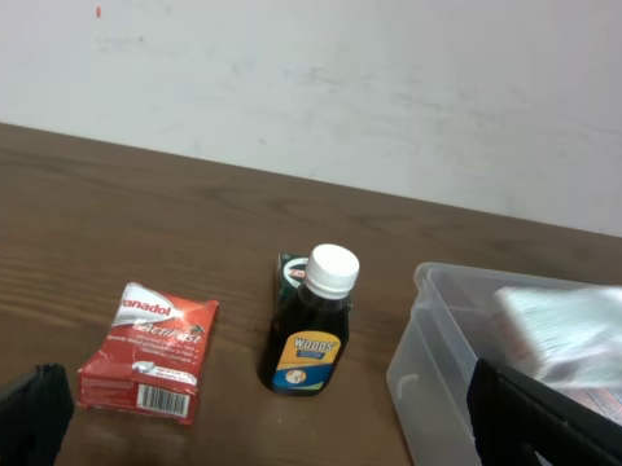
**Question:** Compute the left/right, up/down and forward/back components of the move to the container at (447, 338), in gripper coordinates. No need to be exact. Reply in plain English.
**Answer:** The TCP reaches the container at (447, 338) after a tool-frame translation of 0.11 m to the right, 0.09 m down and 0.12 m forward.

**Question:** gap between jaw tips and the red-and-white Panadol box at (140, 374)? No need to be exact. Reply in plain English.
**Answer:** 0.17 m.

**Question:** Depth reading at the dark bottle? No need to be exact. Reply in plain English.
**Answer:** The camera is 0.26 m from the dark bottle.

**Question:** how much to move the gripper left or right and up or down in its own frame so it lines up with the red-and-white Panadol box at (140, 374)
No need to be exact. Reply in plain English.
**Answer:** It's 0.07 m to the left and 0.11 m down in the gripper's frame.

